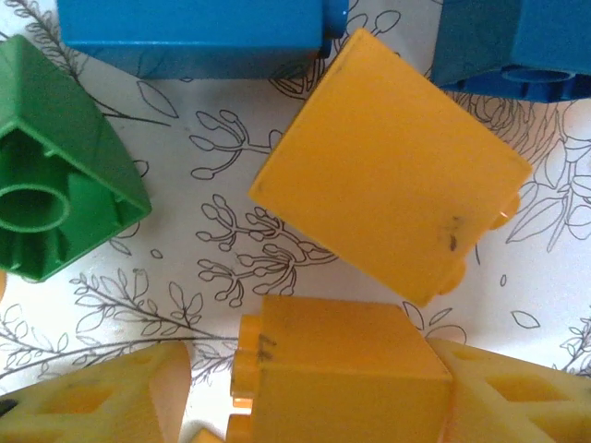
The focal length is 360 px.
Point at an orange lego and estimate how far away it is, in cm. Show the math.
Position in the image: (331, 371)
Opposite edges: (233, 369), (445, 369)
Apparent size = 445 - 233 = 212 px
Actual size: about 4.2 cm
Distance = focal length * actual size / apparent size = 360 * 4.2 / 212 = 7.1 cm
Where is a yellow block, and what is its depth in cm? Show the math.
Position in the image: (382, 171)
Opposite edges: (302, 110), (483, 233)
Apparent size = sqrt((483 - 302)^2 + (233 - 110)^2) = 219 px
Actual size: about 3.8 cm
Distance = focal length * actual size / apparent size = 360 * 3.8 / 219 = 6.2 cm
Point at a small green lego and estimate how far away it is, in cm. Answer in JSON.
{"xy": [72, 191], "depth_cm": 7.5}
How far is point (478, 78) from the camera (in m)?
0.08
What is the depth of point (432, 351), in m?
0.08
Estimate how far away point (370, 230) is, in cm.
6.1
